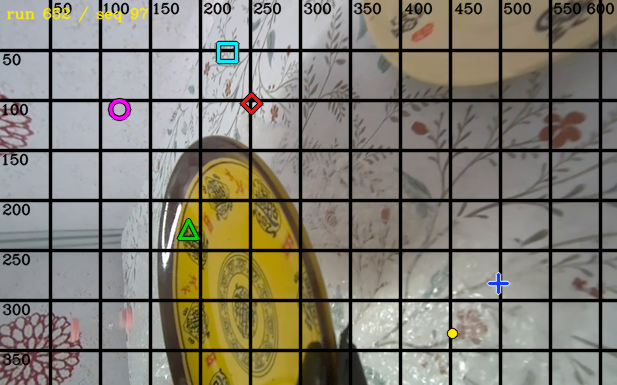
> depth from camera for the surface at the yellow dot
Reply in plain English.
Roughly 5.7in from the viewpoint.
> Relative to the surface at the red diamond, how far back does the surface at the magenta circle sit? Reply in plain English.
Just about 8.7in.
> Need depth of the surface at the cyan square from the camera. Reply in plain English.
Around 14.1in.
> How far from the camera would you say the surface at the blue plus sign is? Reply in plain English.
The depth is 5.1in.
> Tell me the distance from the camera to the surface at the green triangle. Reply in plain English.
Roughly 6.9in.
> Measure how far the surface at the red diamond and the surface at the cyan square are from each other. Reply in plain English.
That's roughly 3.6in.
